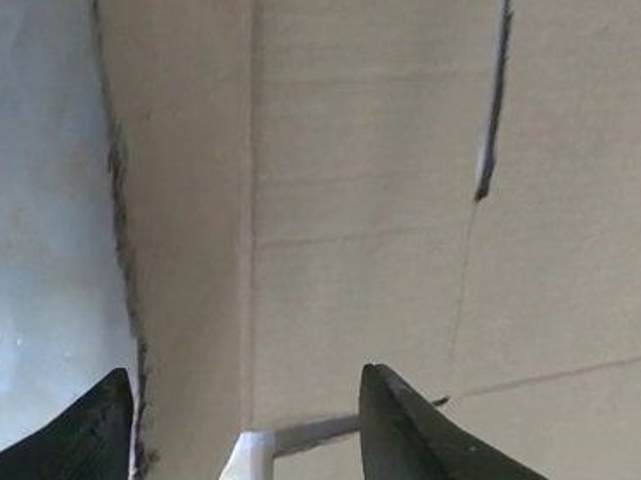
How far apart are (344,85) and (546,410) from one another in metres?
0.130

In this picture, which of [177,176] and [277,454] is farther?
[277,454]

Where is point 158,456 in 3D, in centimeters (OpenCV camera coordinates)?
(-4.2, 5.6, 18.6)

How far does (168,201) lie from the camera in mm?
167

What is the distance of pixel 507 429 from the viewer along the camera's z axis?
23.8 centimetres

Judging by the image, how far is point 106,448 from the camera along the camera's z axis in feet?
0.355

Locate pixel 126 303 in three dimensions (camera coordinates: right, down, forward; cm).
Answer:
(-4.6, 1.5, 17.1)

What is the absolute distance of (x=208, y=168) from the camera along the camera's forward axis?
16.8 centimetres

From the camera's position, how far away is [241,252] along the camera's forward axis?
179 millimetres

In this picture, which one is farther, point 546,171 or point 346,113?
point 546,171

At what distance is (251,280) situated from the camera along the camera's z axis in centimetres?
18.2

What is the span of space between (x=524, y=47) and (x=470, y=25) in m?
0.017

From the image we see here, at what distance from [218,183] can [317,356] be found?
0.186 ft

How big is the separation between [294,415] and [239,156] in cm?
7.5

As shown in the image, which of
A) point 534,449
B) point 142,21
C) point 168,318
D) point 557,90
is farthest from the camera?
point 534,449

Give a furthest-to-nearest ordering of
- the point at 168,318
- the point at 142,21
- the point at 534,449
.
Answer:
1. the point at 534,449
2. the point at 168,318
3. the point at 142,21

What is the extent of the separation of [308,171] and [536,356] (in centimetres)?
10.1

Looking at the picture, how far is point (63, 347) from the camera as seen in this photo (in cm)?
16.8

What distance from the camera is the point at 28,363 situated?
0.166 m

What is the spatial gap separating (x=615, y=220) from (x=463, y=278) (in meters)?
0.051

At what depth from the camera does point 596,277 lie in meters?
0.230

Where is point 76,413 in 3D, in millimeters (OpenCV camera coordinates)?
(-38, 27, 113)

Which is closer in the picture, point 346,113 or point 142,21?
point 142,21
